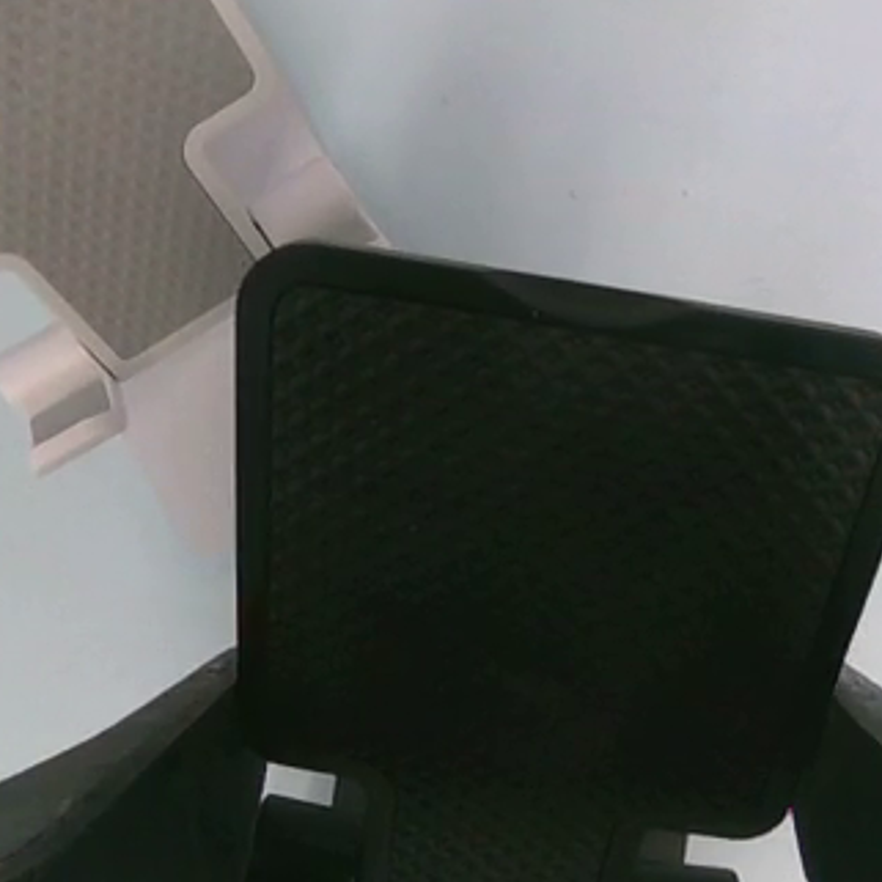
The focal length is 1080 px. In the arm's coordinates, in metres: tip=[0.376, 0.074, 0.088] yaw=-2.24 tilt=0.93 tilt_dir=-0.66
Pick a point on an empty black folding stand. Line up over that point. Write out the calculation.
Empty black folding stand: at (572, 539)
Where the gripper would land: (526, 644)
Error right in the image ≈ 0.007 m
Error up in the image ≈ 0.013 m
Image right, in the arm's axes = (cos(yaw), sin(yaw)) = (cos(-2.24), sin(-2.24)) = (-0.620, -0.784)
Image up, in the arm's axes = (-sin(yaw), cos(yaw)) = (0.784, -0.620)
Move = error right · image right + error up · image up = 0.007 · (-0.620, -0.784) + 0.013 · (0.784, -0.620) = (0.006, -0.014) m
Target = tip + move = (0.376, 0.074) + (0.006, -0.014) = (0.382, 0.060) m
Distance to move = √(0.006² + (-0.014)²) = 0.015 m
Lined up already (within 0.02 m)? 0.015 < 0.02, so yes
